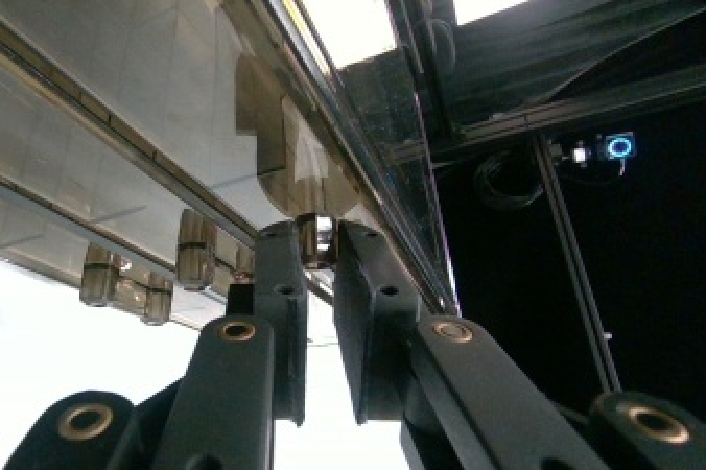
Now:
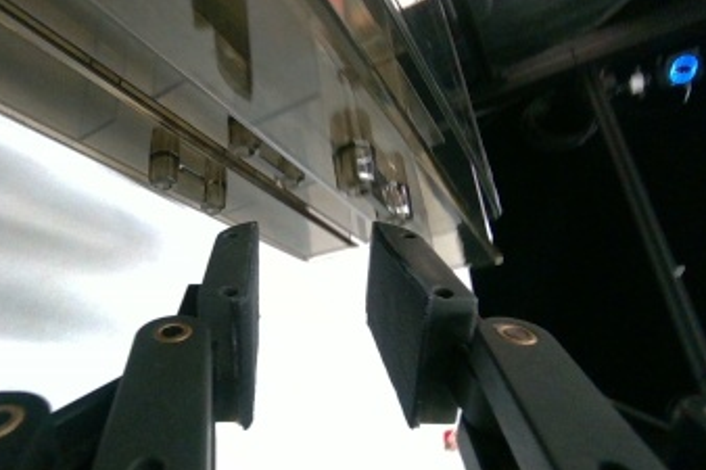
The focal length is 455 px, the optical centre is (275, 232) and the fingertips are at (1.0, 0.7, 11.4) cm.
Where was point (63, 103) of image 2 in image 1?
out of view
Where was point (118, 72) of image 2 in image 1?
[47, 197]
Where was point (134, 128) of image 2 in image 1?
[67, 243]
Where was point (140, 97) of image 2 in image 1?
[76, 219]
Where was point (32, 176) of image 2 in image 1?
out of view
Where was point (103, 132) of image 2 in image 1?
[29, 244]
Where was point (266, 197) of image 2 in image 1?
[215, 304]
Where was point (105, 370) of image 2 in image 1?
out of view
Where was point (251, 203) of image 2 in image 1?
[200, 308]
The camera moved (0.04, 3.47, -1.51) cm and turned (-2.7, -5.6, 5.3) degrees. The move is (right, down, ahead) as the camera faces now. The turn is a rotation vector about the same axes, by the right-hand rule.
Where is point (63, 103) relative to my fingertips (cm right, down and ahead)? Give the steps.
In image 1: out of view, so can't triangulate
Depth ≈ 13.1 cm
Right of the camera = (x − centre x) × depth / focal length = (63 − 275) × 13.1 / 455 = -6.1 cm
Down from the camera = (y − centre y) × depth / focal length = (103 − 232) × 13.1 / 455 = -3.7 cm
Offset = (right, down, depth) − fingertips = (-6.1, -3.7, 13.1) − (1.0, 0.7, 11.4) = (-7.1, -4.4, 1.7) cm
Would closing now pinch that exact spot? no
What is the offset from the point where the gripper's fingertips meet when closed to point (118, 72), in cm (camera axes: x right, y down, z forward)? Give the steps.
In image 1: (47, 197)
Lens distortion: small
Corrected for the turn = (47, 197) rotated by (2.7, 5.6, -5.3) degrees = (96, 196)
Disparity in y = 196 − 72 = 124 px
Pixels from centre = 196 − 232 = -36 px
Depth = (focal length × move down − pixels from centre × move ahead) / disparity = (455 × 3.47 − (-36) × (-1.51)) / 124 = (1578.85 − 54.36) / 124 = 1524.49 / 124 = 12.3 cm
Right of the camera = (x − centre x) × depth / focal length = (118 − 275) × 12.3 / 455 = -4.2 cm
Down from the camera = (y − centre y) × depth / focal length = (72 − 232) × 12.3 / 455 = -4.3 cm
Offset = (right, down, depth) − fingertips = (-4.2, -4.3, 12.3) − (1.0, 0.7, 11.4) = (-5.2, -5.0, 0.9) cm
Would closing now pinch that exact spot? no
